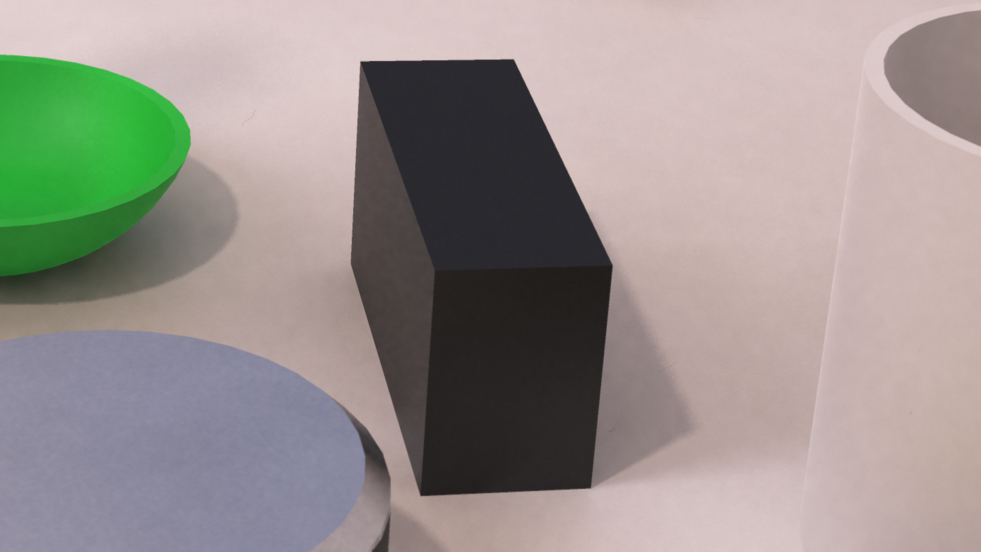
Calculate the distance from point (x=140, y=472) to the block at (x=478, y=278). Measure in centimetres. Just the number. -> 7.3
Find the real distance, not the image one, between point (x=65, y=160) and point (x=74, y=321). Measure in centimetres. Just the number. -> 5.7
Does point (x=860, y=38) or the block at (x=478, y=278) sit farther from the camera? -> point (x=860, y=38)
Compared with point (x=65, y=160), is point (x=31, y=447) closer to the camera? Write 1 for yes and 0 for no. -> 1
